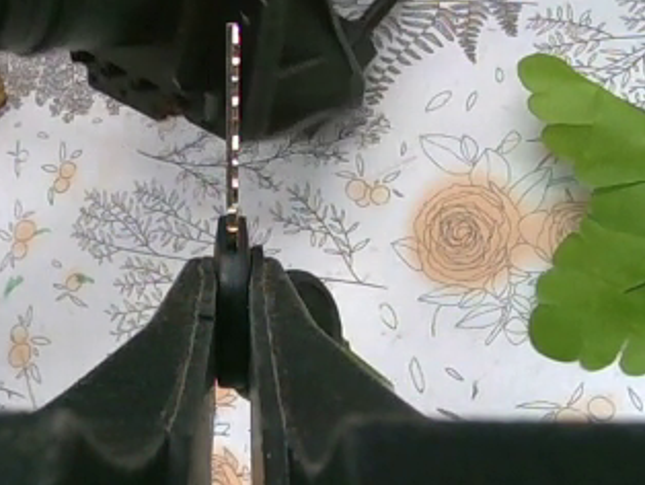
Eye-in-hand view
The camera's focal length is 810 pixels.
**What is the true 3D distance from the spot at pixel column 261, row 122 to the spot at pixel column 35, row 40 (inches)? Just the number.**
3.0

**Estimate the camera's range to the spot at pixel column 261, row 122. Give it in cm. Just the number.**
26.0

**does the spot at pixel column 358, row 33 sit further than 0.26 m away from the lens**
yes

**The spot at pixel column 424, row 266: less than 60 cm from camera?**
yes

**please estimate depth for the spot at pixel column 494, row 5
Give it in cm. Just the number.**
33.9

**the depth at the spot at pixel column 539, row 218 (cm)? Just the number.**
31.2

